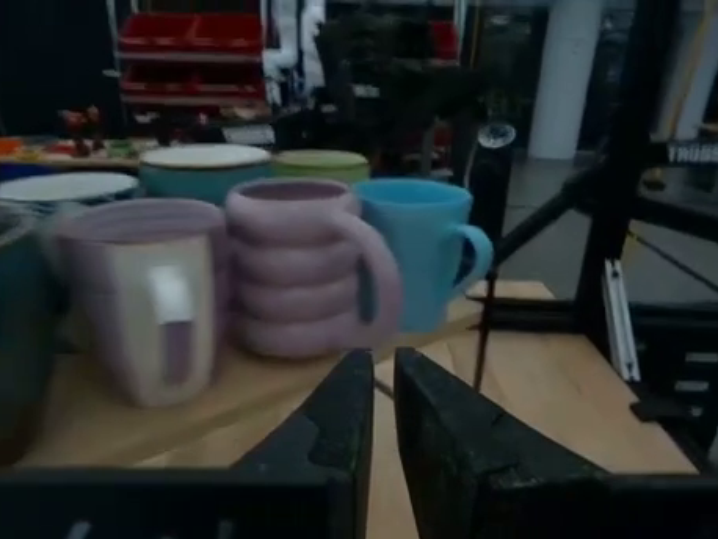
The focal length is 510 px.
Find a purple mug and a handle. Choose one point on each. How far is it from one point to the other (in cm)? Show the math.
Purple mug: at (143, 248), depth ≈ 23.3 cm
Handle: at (356, 229), depth ≈ 28.4 cm
Gap across the image ≈ 10.0 cm
Depth gap = 28.4 − 23.3 = 5.1 cm
Distance = √(gap across the image² + depth gap²) = √(10.0² + 5.1²) = 11.2 cm
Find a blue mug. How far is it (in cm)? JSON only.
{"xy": [414, 210], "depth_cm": 32.7}
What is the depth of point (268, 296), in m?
0.30
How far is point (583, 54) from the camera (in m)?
4.56
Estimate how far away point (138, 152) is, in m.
2.77
